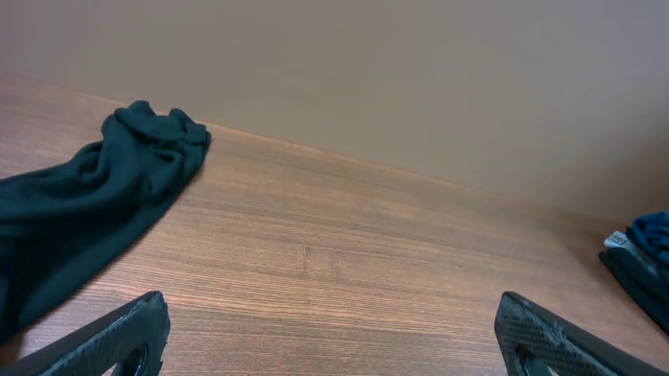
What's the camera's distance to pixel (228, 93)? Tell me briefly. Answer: The estimated depth of pixel (228, 93) from the camera is 56.1 centimeters.
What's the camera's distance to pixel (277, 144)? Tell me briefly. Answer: The estimated depth of pixel (277, 144) from the camera is 59.7 centimeters.
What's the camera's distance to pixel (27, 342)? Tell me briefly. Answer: The estimated depth of pixel (27, 342) from the camera is 22.0 centimeters.
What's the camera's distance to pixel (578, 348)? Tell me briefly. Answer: The estimated depth of pixel (578, 348) from the camera is 6.5 centimeters.
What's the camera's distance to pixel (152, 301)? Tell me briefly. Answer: The estimated depth of pixel (152, 301) from the camera is 8.8 centimeters.
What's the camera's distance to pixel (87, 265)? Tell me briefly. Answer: The estimated depth of pixel (87, 265) from the camera is 27.2 centimeters.
